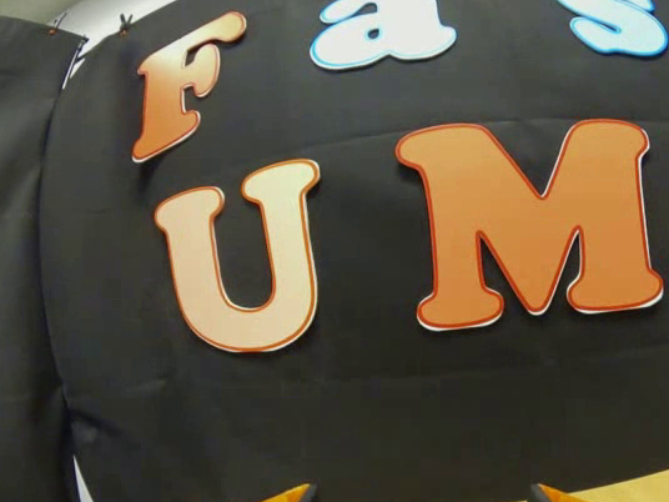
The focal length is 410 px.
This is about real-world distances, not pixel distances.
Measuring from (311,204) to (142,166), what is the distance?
0.408 meters

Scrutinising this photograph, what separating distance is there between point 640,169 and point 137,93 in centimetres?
102.2

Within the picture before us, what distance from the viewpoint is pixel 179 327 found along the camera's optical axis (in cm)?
67.5

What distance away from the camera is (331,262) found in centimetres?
60.0

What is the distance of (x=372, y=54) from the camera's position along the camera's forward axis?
60.4 cm

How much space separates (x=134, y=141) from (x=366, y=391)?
2.451 feet

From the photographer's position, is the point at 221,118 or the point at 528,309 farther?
the point at 221,118

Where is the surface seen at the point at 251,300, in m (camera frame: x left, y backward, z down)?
(0.135, -0.632, 0.086)

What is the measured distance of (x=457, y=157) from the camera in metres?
0.556

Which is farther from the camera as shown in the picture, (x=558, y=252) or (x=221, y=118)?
(x=221, y=118)

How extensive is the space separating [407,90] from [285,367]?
0.535 m

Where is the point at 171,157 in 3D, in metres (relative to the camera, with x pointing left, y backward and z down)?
(0.324, -0.725, -0.214)

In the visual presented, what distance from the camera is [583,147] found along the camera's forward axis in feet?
1.628

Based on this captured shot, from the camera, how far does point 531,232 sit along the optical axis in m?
0.513

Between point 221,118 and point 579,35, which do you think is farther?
point 221,118

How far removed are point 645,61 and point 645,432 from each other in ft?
2.342

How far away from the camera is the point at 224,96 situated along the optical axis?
706 mm

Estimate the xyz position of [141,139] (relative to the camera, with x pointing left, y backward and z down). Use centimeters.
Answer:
(42.4, -76.5, -28.4)

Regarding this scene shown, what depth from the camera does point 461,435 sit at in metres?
0.521

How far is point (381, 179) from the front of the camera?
1.939 feet

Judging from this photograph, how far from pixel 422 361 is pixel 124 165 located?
2.466ft
